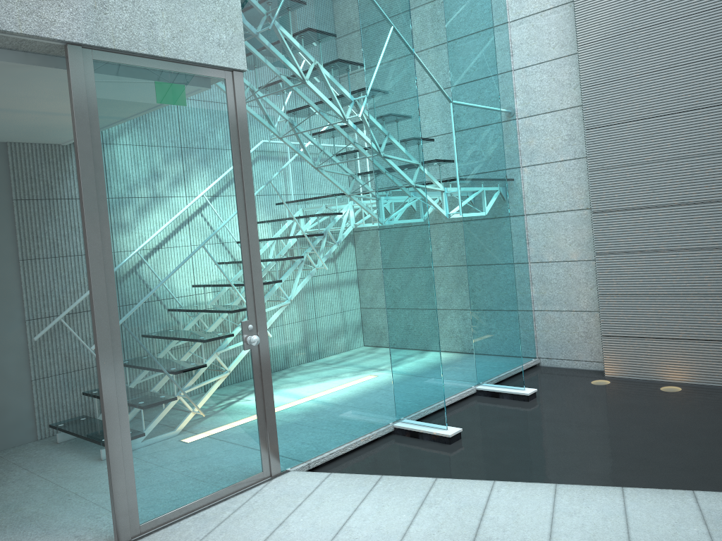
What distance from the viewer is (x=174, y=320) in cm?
279

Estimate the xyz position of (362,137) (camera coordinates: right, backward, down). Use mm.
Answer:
(6, -3779, -673)

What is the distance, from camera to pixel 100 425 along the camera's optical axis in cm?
399

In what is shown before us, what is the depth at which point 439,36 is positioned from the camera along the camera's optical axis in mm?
4448

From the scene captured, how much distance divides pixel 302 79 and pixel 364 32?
2.07ft

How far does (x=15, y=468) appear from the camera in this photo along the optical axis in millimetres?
3656

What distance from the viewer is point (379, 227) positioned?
3842mm

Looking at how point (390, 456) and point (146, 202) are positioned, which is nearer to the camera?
point (146, 202)

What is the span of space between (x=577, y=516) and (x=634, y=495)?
317 mm

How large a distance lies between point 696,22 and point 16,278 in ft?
15.8

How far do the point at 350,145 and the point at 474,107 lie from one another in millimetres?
1181

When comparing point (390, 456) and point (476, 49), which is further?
point (476, 49)

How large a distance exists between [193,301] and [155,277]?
22 centimetres

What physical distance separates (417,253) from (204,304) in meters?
1.32

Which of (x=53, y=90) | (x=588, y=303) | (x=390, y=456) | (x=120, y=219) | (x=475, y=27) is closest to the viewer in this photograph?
(x=120, y=219)

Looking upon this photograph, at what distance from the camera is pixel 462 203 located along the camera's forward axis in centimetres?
453

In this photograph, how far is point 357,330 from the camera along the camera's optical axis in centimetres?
366

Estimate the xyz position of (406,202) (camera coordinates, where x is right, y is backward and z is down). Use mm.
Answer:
(268, -3687, -274)

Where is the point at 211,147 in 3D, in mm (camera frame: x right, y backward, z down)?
(-712, -2983, -484)

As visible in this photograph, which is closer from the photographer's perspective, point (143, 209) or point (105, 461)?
point (143, 209)

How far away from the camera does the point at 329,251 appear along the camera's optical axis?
352cm

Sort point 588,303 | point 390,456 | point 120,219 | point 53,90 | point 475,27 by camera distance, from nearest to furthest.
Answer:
point 120,219
point 53,90
point 390,456
point 475,27
point 588,303

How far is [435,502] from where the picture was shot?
8.80 feet
